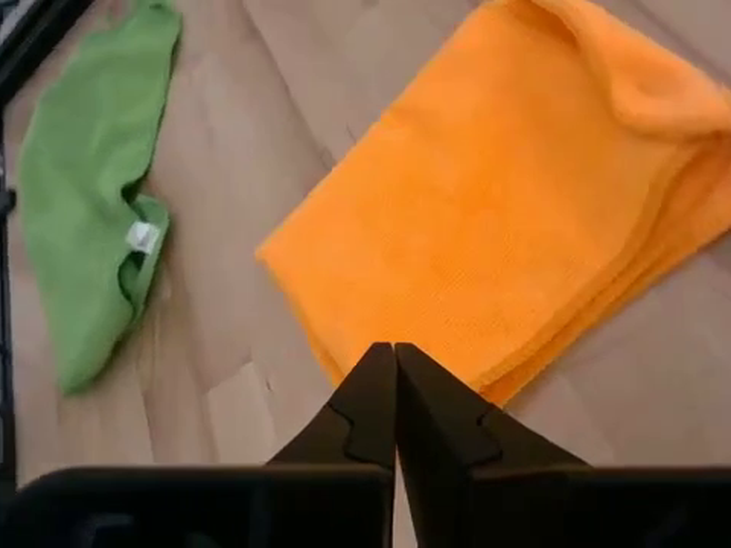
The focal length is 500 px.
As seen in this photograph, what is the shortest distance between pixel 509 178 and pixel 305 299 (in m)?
0.112

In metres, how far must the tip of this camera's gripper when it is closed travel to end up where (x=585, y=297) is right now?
0.113

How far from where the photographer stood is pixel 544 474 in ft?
0.140

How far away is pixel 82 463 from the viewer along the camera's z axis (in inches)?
12.95

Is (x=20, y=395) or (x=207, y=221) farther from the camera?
(x=20, y=395)

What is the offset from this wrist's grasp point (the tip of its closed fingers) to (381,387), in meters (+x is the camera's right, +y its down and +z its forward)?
(-0.005, 0.000, -0.027)

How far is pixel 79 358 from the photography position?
324 millimetres

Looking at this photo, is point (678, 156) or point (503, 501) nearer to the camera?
point (503, 501)

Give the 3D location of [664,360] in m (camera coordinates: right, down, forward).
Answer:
(0.109, 0.031, 0.182)

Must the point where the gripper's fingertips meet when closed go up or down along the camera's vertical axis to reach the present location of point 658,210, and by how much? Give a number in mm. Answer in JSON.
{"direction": "up", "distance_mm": 42}

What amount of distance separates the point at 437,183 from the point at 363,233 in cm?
4.3

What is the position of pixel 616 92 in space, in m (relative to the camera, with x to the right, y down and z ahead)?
(0.098, -0.071, 0.195)

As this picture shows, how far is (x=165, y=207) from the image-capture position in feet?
1.133

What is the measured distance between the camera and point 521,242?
0.207 metres

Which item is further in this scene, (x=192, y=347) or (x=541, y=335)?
(x=192, y=347)

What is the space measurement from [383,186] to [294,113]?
0.351ft

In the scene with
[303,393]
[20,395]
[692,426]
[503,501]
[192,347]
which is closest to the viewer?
[503,501]

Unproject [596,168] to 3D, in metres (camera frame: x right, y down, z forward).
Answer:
(0.091, -0.042, 0.198)

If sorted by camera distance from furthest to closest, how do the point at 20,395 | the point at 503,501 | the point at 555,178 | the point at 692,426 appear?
the point at 20,395 → the point at 555,178 → the point at 692,426 → the point at 503,501

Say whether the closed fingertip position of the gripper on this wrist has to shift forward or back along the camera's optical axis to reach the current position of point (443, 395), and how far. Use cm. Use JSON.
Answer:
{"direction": "back", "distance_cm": 2.9}

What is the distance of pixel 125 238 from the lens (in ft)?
1.105

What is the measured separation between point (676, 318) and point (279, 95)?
264mm

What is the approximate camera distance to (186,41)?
16.13 inches

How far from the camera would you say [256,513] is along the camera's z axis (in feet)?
0.120

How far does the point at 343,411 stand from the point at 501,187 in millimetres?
167

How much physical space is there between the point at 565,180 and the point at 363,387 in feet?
0.516

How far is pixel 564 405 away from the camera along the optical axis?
0.637 feet
